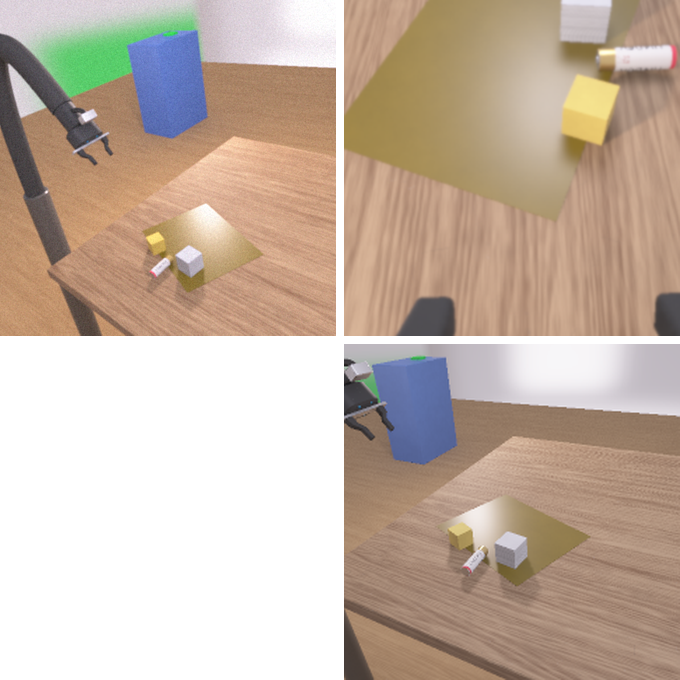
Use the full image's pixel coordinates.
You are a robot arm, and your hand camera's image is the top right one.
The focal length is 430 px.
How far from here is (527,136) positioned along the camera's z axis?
37.5cm

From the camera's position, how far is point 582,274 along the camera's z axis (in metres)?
0.313

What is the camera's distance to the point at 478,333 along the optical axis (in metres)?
0.298

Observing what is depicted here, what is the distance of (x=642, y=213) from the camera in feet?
1.094

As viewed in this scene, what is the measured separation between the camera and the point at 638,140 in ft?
1.203

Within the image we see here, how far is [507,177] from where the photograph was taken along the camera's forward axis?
1.168ft

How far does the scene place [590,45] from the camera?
424mm
